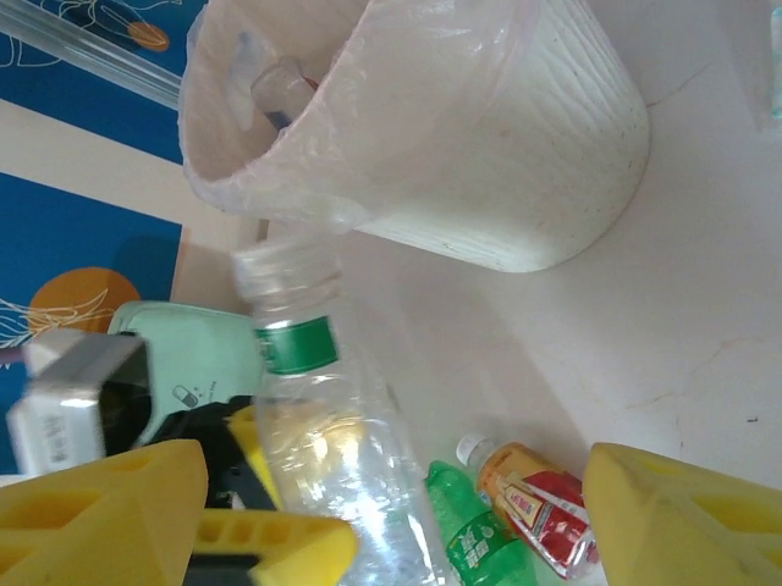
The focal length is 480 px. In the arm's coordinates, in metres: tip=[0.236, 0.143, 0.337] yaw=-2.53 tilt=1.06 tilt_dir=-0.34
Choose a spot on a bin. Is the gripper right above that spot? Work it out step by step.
Bin: pixel (513, 160)
Going straight down, the gripper lands at: (755, 458)
Error right in the image ≈ -0.061 m
Error up in the image ≈ 0.175 m
Image right, in the arm's axes = (cos(yaw), sin(yaw)) = (cos(-2.53), sin(-2.53)) = (-0.819, -0.574)
Image up, in the arm's axes = (-sin(yaw), cos(yaw)) = (0.574, -0.819)
Move = error right * image right + error up * image up = -0.061 * (-0.819, -0.574) + 0.175 * (0.574, -0.819) = (0.150, -0.108) m
Target = tip + move = (0.236, 0.143) + (0.150, -0.108) = (0.386, 0.035) m
Distance to move = sqrt(0.150^2 + (-0.108)^2) = 0.185 m
Lined up (within 0.02 m)? 0.185 >= 0.02, so no
